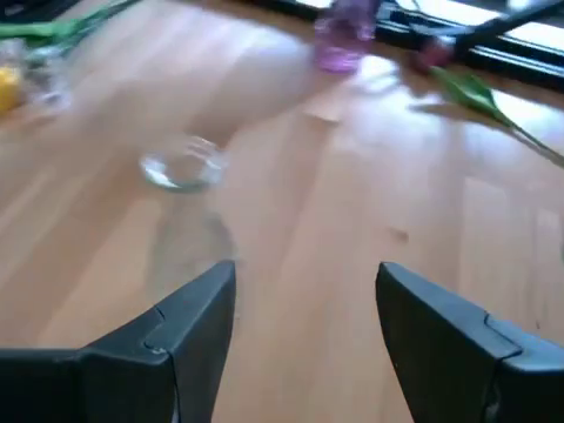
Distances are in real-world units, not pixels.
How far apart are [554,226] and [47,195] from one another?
475 mm

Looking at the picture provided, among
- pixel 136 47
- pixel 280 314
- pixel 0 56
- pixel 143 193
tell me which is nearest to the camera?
pixel 280 314

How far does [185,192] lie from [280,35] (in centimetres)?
29.0

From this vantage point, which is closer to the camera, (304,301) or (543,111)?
(304,301)

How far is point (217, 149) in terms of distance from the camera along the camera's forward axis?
0.378 m

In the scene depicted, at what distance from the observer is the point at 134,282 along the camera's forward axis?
0.286 metres

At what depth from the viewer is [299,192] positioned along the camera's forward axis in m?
0.362

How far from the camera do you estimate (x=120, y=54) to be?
0.443m

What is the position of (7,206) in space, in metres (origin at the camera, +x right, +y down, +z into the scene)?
(-0.231, -0.005, 0.306)

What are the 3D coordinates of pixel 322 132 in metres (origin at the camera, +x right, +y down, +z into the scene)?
(0.043, -0.086, 0.415)

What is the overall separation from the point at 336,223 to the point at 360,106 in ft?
0.570

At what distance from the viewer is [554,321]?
32.1 centimetres

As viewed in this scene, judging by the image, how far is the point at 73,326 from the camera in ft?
0.853

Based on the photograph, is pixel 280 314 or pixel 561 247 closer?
pixel 280 314

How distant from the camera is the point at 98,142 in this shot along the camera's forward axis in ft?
1.181

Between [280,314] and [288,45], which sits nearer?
[280,314]

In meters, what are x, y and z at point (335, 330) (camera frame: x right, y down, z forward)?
(0.040, 0.090, 0.288)

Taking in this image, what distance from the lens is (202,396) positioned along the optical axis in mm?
78

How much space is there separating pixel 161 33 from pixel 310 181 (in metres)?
0.291

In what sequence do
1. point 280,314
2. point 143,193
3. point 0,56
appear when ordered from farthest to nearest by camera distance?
point 0,56 → point 143,193 → point 280,314

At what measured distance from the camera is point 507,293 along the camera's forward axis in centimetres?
33.1

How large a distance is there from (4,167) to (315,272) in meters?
0.292

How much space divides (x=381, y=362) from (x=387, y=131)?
0.254 metres
